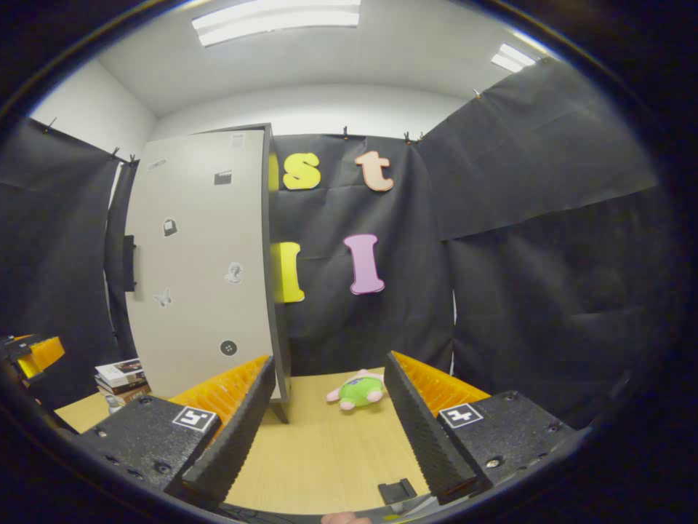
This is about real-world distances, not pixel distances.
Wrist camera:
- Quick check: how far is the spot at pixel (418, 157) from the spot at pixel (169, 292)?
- 143.1 centimeters
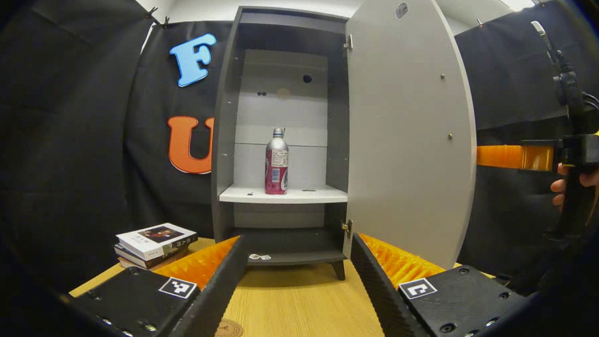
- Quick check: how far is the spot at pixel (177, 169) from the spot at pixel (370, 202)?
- 86.0 centimeters
